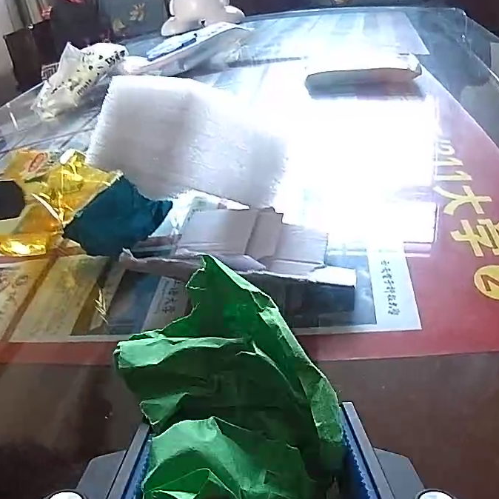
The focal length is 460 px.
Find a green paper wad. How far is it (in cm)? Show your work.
Position in the image: (232, 437)
Opposite edges: (151, 439), (340, 402)
Size in the image = sqrt((340 - 151)**2 + (439 - 402)**2) = 193 px
Real size ~ 4.6 cm
Depth = focal length * real size / size in the image = 460 * 4.6 / 193 = 11.0 cm
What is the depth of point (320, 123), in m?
0.358
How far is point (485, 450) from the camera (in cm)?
13.1
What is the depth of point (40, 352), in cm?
20.9
